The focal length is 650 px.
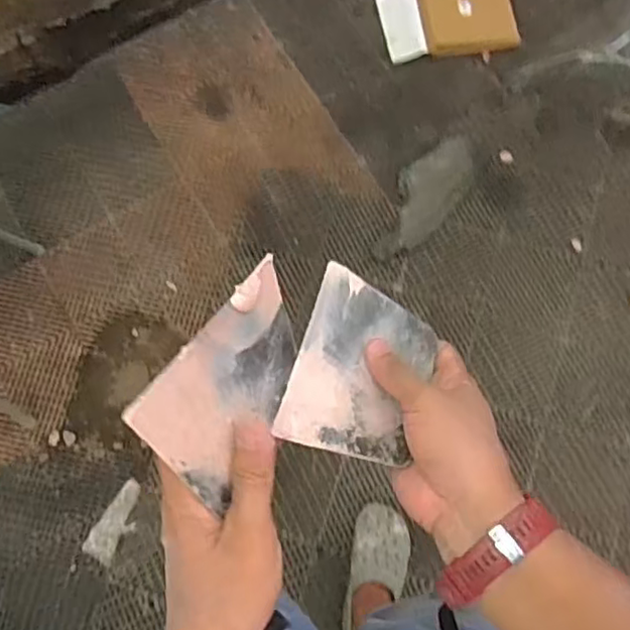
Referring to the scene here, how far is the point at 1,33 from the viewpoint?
168.8cm

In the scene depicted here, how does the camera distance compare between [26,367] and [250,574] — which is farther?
[26,367]

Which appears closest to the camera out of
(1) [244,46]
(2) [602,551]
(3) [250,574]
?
(3) [250,574]

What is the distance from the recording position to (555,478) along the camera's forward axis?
56.40 inches

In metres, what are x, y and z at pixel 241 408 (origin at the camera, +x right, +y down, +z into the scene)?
(-0.043, 0.055, 0.386)

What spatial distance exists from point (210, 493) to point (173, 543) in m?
0.033

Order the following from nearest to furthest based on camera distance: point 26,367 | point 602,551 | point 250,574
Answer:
point 250,574 → point 602,551 → point 26,367

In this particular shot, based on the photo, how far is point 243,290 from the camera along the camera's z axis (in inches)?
15.28

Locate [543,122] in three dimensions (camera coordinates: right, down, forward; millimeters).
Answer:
(582, -490, 1640)

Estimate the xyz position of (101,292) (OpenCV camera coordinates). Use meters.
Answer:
(-0.515, -0.054, 1.586)

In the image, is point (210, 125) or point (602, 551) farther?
point (210, 125)

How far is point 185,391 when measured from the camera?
346mm

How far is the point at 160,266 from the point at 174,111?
0.430m

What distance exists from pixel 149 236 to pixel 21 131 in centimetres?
46.0

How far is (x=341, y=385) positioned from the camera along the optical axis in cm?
44.9

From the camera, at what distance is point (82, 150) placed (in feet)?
5.601

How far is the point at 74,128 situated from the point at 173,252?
45.2 cm

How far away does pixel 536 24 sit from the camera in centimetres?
172.0

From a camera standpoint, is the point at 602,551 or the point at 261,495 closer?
the point at 261,495

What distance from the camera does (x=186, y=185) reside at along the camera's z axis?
165.6 centimetres

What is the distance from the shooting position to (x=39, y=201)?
1647 millimetres

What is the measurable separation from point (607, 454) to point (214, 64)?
134.8 cm

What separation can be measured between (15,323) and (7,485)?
372 millimetres
